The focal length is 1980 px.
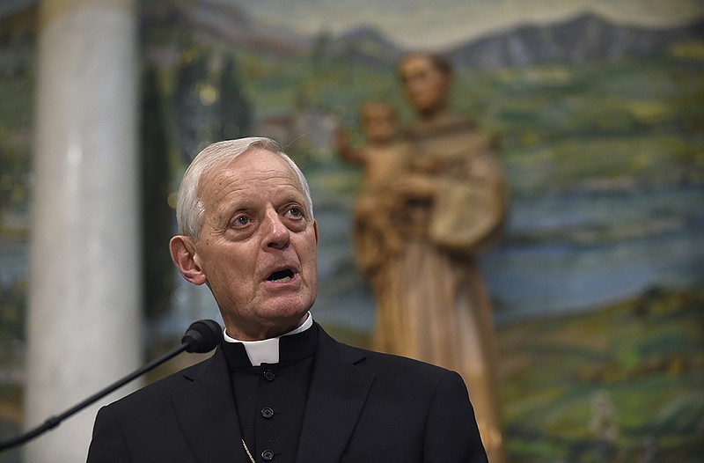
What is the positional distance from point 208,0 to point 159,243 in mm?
2250

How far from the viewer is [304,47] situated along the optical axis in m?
15.9

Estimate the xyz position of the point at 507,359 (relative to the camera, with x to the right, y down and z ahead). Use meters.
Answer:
(1.15, 0.95, 14.62)

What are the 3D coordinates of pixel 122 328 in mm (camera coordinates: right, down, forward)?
(-1547, 656, 13359)

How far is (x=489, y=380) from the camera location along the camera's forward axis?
1330 centimetres

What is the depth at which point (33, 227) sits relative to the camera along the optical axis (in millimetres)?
13867

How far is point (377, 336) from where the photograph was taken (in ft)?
45.6

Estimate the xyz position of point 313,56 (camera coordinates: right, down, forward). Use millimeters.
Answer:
(-307, -1400, 15867)

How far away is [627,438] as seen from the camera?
14234mm

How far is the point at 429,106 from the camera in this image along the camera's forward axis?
14469mm

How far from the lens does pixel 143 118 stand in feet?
50.2

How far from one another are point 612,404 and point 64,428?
4.08m

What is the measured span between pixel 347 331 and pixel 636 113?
2.84m

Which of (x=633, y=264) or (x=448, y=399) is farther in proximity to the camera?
(x=633, y=264)

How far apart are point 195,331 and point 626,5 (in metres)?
11.3

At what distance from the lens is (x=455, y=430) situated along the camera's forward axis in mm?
4512

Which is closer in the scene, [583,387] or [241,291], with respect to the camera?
[241,291]

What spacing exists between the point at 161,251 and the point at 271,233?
10272mm

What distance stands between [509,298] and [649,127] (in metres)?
1.78

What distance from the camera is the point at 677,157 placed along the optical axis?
49.9 feet

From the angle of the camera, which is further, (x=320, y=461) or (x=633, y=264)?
(x=633, y=264)
